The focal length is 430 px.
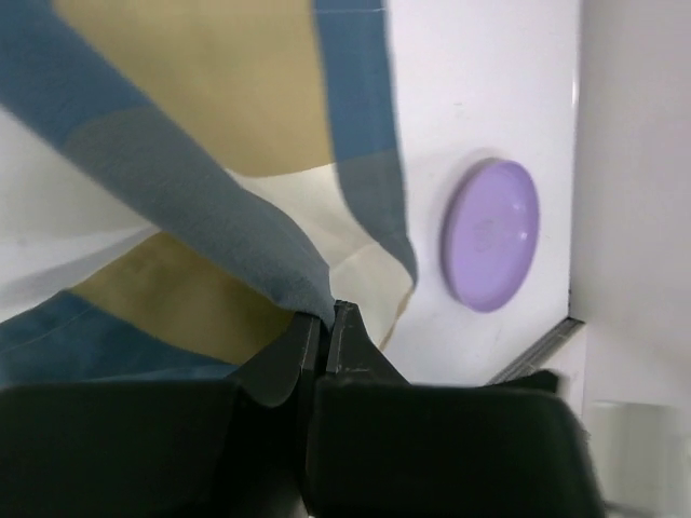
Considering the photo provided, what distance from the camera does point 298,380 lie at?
0.262ft

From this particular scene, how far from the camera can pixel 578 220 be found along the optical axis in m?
0.783

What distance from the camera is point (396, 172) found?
1.451 feet

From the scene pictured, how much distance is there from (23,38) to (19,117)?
4.2 cm

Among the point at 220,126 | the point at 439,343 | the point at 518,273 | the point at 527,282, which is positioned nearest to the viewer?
the point at 220,126

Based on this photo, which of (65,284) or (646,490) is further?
(65,284)

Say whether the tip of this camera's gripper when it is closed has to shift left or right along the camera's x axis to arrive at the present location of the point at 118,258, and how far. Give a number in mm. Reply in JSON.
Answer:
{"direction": "left", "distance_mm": 150}

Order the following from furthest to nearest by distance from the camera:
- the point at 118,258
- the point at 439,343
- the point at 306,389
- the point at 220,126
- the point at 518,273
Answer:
1. the point at 518,273
2. the point at 439,343
3. the point at 220,126
4. the point at 118,258
5. the point at 306,389

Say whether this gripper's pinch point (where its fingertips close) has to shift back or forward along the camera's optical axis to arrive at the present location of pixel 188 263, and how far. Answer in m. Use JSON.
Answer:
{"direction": "forward", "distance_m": 0.148}

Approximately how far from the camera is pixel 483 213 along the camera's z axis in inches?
21.82

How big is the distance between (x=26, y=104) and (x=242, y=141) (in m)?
0.134

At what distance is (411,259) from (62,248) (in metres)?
0.336

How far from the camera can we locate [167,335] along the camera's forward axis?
290 mm

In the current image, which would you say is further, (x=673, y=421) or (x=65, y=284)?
(x=65, y=284)

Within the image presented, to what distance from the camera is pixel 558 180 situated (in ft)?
2.204

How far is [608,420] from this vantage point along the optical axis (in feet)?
0.470

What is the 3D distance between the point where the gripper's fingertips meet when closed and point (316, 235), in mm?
245

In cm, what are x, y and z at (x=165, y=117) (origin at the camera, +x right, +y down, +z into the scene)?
(-11.5, -9.3, 26.9)

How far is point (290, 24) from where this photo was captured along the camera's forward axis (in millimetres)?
332

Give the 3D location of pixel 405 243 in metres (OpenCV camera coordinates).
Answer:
(0.066, -0.022, 0.471)

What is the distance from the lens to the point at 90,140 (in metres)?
0.244

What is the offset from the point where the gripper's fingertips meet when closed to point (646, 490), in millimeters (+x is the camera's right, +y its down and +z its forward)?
(95, 51, -25)

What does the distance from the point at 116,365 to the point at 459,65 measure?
1.461 ft

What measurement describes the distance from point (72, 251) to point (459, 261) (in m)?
0.418

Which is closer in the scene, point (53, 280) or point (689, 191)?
point (53, 280)

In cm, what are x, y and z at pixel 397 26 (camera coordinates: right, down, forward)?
(5.0, -22.8, 40.5)

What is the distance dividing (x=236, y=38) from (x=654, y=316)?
80.5 centimetres
